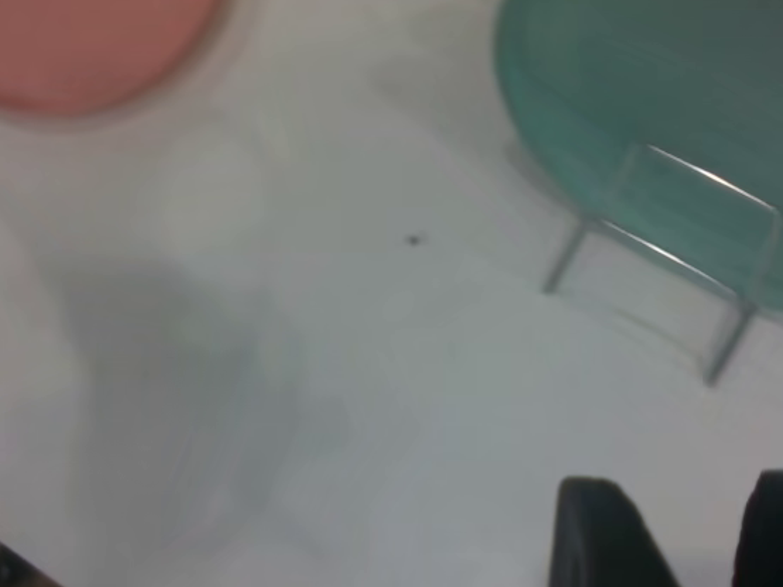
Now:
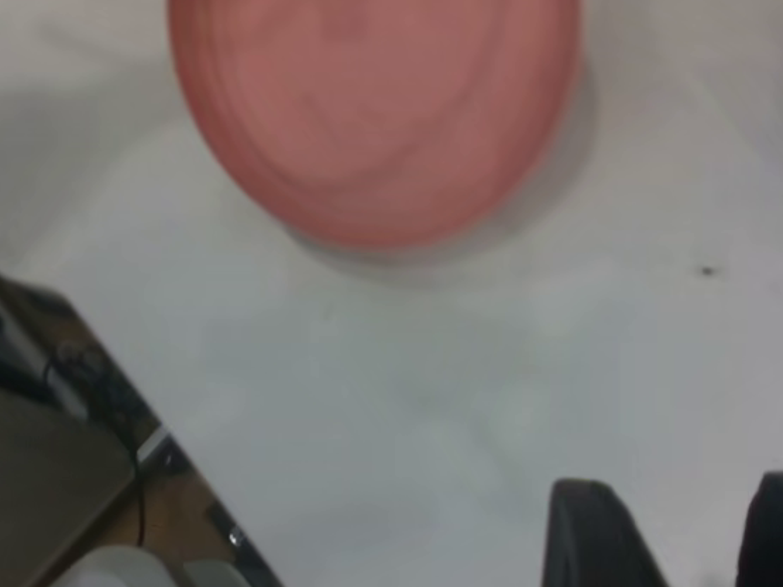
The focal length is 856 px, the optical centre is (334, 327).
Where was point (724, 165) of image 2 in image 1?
[404, 152]
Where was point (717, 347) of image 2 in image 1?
[437, 301]
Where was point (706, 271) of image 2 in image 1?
[413, 241]
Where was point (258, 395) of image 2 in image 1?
[58, 461]
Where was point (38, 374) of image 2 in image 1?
out of view
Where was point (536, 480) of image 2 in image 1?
[326, 456]
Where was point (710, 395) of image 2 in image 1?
[442, 342]
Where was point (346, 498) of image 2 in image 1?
[166, 528]
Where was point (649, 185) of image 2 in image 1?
[351, 182]
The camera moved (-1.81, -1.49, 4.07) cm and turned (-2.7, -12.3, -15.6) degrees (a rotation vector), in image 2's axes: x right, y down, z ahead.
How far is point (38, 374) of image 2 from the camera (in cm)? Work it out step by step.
In image 1: out of view, so can't triangulate
Depth ≈ 153.6 cm
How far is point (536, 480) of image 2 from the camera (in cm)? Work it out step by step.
In image 1: (326, 456)
Lens distortion: small
Without the rotation = (326, 456) rotated by (2.7, 12.3, 15.6) degrees = (480, 435)
Shift in x = 480 - 536 = -56 px
Pixels from centre = 480 - 334 = 146 px
Depth = (focal length * move right - pixels from centre * move ahead) / shift = (856 * (-1.81) - 146 * 4.07) / (-56) = (-1549.36 - 594.22) / (-56) = -2143.58 / (-56) = 38.3 cm
